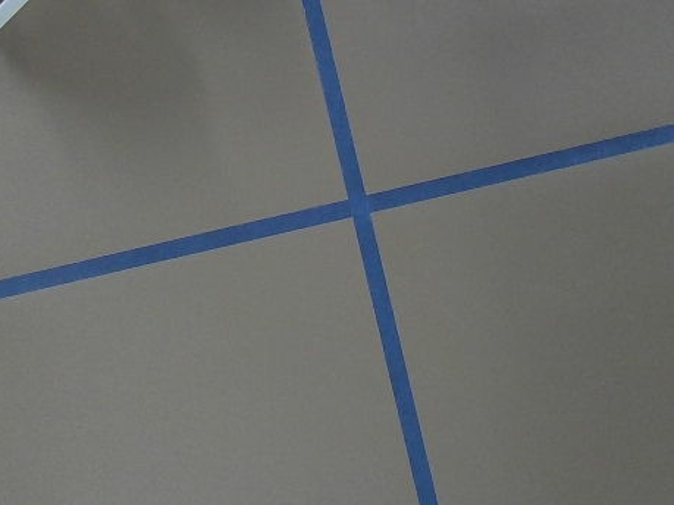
the depth at the spot at (360, 278)? I need it in millimetres. Answer in JSON.
Answer:
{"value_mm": 369}
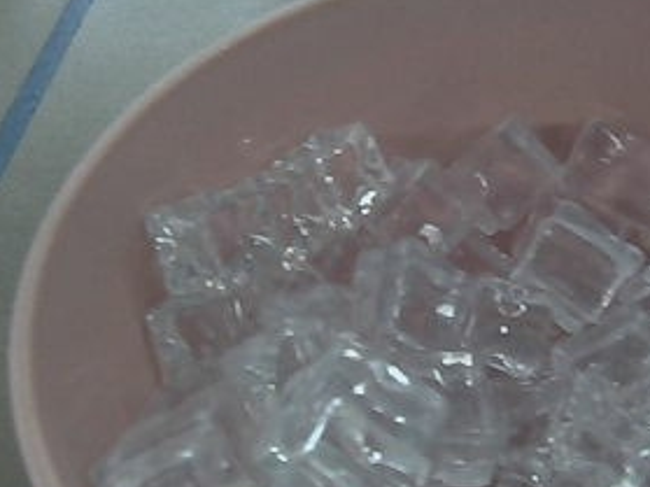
the depth at the spot at (129, 341)? I need it in millimetres. Answer in JSON.
Answer:
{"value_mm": 211}
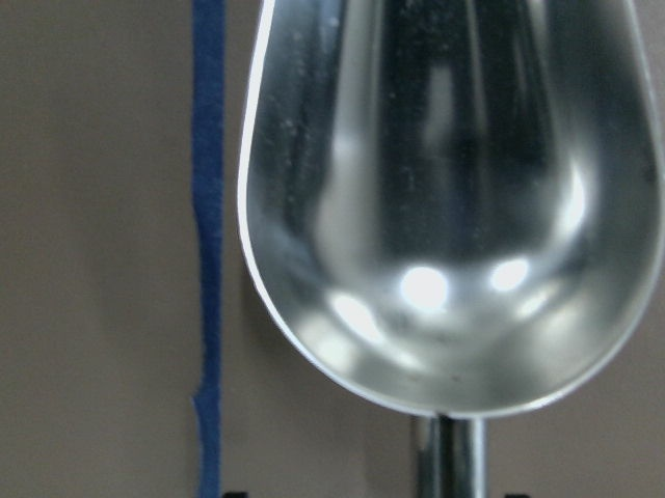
the depth at the spot at (230, 462)? I need it in millimetres. Answer in JSON.
Answer:
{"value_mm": 167}
